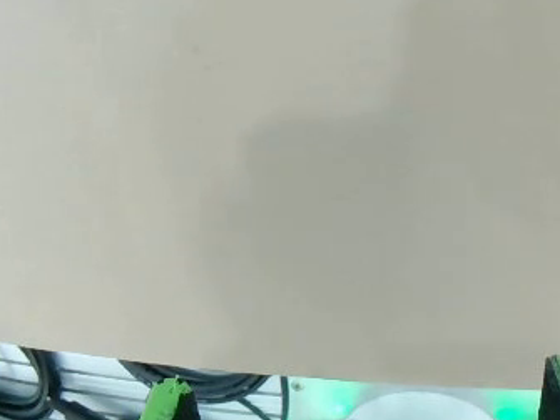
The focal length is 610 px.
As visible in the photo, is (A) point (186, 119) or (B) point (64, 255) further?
(B) point (64, 255)

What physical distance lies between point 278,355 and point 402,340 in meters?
0.062

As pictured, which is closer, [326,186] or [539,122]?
[539,122]

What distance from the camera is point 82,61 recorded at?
23.3 cm

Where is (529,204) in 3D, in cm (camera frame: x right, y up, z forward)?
(9.5, 0.3, 21.8)

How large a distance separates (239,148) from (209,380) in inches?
13.35

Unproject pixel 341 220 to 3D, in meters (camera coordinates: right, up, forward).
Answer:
(0.025, -0.004, 0.243)

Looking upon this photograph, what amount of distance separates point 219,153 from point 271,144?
0.87 inches

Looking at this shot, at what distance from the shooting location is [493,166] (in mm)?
214

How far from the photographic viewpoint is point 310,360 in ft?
0.946

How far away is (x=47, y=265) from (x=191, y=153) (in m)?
0.112

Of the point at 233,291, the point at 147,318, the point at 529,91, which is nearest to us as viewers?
the point at 529,91

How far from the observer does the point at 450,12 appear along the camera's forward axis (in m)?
0.190

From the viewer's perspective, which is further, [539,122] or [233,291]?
[233,291]

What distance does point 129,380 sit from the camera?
22.12 inches

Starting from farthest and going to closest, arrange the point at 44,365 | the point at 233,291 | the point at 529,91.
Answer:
the point at 44,365 → the point at 233,291 → the point at 529,91

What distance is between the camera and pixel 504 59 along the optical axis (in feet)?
0.635

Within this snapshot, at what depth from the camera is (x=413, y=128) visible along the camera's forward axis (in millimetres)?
215

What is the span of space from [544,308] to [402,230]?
0.240 feet

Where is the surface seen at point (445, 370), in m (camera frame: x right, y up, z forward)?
(0.077, -0.076, 0.271)

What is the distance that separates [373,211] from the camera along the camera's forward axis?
0.237 meters

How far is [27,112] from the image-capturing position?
0.252m

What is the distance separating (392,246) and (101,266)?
14.1cm
